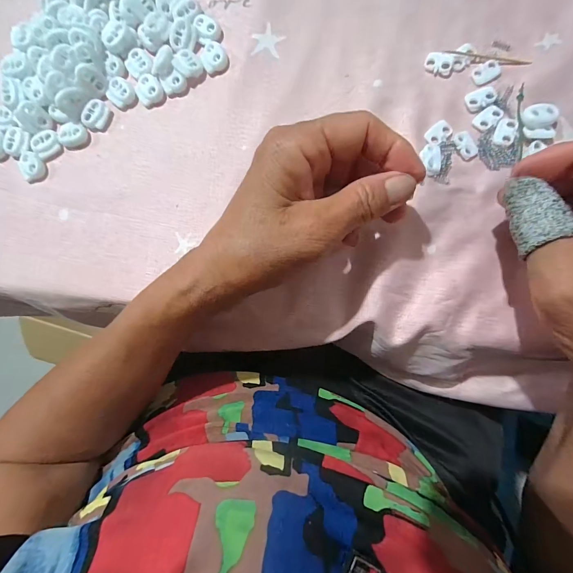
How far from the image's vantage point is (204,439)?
20.3 centimetres

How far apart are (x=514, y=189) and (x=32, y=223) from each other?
0.322 meters

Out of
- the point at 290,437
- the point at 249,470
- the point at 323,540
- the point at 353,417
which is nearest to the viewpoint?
the point at 323,540

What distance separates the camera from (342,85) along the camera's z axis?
22.4 cm

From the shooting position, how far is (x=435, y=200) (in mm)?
210

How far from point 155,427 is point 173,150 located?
20.6 cm

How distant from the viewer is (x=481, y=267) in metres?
0.204

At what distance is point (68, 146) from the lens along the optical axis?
237 mm

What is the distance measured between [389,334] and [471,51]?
20.2 centimetres

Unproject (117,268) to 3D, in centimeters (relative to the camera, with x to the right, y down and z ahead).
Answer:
(-12.6, -1.4, 23.2)

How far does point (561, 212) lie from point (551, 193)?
0.038 feet

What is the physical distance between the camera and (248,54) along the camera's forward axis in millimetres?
228

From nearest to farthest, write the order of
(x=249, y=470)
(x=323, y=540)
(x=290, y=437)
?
(x=323, y=540) → (x=249, y=470) → (x=290, y=437)

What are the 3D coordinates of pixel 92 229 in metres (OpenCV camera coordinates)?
(-0.145, -0.042, 0.232)

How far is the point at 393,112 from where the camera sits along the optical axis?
0.218 metres

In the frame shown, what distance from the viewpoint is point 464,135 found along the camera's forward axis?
21.0cm

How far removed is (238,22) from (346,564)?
341 mm

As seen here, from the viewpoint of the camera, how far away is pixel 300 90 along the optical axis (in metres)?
0.227

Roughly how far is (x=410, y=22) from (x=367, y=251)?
169 millimetres

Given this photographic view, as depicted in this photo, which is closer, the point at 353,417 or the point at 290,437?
the point at 290,437

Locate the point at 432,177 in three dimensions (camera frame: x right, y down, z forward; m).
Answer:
(0.098, -0.073, 0.209)

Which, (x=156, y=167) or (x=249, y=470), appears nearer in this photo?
(x=249, y=470)
